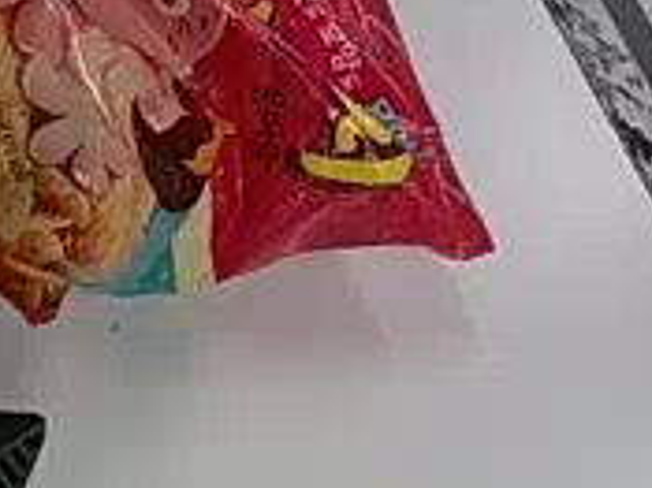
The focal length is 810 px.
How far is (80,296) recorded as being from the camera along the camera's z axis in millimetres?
255

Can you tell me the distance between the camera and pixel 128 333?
10.17 inches

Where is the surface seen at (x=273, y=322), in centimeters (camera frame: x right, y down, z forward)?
(-1.8, 2.7, 29.3)

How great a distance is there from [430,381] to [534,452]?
5.8 cm

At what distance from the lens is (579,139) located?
1.620 feet

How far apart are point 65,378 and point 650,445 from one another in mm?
283

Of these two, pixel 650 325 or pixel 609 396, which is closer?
pixel 609 396

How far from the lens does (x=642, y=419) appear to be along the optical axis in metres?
0.40

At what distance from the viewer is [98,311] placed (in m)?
0.26

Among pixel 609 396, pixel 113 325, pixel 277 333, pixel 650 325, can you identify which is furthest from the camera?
pixel 650 325

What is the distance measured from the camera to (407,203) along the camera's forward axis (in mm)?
274

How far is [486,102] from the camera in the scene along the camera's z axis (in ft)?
1.48

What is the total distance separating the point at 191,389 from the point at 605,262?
0.27 metres

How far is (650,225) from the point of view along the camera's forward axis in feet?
1.63

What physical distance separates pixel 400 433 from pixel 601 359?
0.15 meters

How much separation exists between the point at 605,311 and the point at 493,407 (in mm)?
118

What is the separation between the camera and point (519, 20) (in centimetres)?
52.4

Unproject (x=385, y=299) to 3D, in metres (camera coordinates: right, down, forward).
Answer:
(0.024, 0.022, 0.331)

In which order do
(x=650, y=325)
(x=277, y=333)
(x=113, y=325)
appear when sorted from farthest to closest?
1. (x=650, y=325)
2. (x=277, y=333)
3. (x=113, y=325)

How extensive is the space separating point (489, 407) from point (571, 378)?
0.06 meters

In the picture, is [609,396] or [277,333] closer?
[277,333]

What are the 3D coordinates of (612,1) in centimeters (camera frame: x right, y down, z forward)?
(103.7, -87.6, 283.8)
